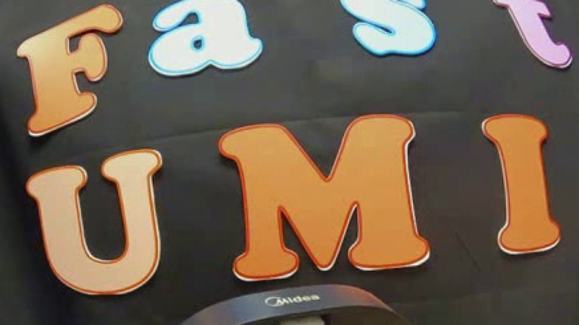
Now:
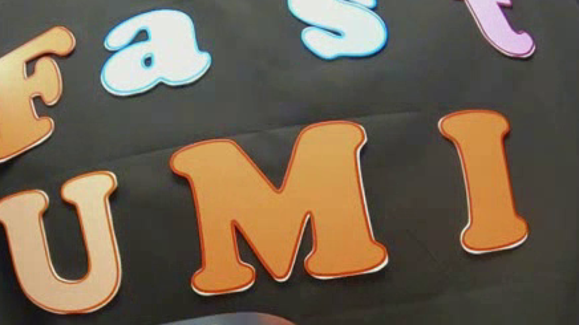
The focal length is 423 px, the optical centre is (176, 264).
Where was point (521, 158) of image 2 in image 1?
[556, 164]
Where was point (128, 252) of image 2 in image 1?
[168, 233]
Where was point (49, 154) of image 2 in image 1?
[90, 130]
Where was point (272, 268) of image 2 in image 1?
[316, 256]
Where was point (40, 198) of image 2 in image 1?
[78, 174]
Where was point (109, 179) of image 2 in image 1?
[154, 158]
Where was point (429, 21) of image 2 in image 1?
[475, 26]
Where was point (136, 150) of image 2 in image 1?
[181, 130]
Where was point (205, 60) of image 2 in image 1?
[256, 46]
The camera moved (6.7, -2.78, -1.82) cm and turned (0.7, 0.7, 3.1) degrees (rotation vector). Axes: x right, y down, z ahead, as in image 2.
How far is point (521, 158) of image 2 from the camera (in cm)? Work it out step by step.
Same point in image 1: (556, 164)
Lens distortion: too large to triangulate
Depth by eye ≈ 59.0 cm
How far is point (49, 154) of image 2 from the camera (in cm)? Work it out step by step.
Same point in image 1: (90, 130)
Lens distortion: too large to triangulate
Depth by eye ≈ 85.3 cm
